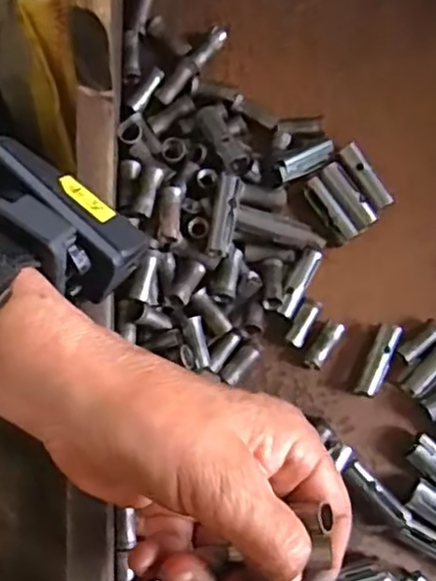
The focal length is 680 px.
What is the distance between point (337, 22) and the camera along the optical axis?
391mm

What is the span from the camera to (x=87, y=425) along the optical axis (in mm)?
222

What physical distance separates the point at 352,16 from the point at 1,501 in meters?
0.313

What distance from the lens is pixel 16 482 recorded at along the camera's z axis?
0.322m

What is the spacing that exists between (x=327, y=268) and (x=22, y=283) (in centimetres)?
17.4

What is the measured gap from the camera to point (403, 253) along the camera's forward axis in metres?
0.364

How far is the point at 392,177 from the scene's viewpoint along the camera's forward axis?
14.56 inches

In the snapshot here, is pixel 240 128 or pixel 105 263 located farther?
pixel 240 128

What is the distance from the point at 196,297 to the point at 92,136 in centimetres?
8.6

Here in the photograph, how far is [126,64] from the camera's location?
0.363 m

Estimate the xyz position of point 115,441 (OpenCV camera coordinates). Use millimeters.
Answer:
(-33, 49, 218)

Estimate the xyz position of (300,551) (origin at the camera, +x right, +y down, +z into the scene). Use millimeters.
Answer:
(27, 84, 214)

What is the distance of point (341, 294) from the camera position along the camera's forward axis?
35.5 cm

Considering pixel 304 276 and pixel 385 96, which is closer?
pixel 304 276

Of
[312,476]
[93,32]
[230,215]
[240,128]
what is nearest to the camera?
[312,476]

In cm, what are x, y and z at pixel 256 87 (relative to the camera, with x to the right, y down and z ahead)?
(1.9, -10.4, 37.3)

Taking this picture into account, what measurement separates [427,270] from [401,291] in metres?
0.017

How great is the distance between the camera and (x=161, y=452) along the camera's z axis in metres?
0.214

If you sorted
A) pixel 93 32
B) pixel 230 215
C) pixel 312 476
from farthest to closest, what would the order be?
pixel 230 215 > pixel 93 32 > pixel 312 476

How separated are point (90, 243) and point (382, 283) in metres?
0.166

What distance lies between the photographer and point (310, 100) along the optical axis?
1.214 ft

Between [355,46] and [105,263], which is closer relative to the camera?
[105,263]

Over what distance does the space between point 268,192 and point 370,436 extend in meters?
0.130
